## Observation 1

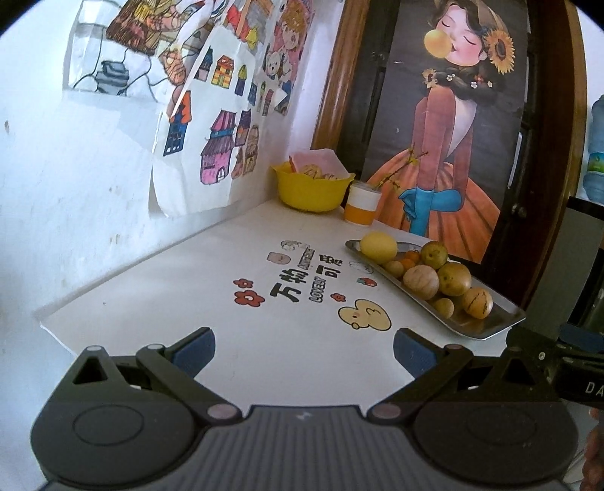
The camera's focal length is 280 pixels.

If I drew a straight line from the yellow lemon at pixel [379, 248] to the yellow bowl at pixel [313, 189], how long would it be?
26.4 cm
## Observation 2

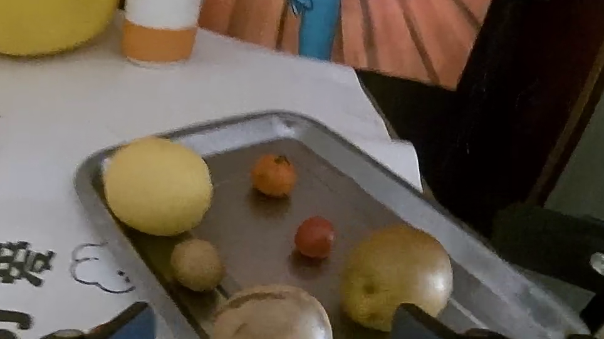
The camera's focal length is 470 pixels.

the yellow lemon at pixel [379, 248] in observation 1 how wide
6.2 cm
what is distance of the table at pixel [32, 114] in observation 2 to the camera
33.8 cm
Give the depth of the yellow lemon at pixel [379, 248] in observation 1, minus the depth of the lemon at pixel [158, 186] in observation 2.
19.6 cm
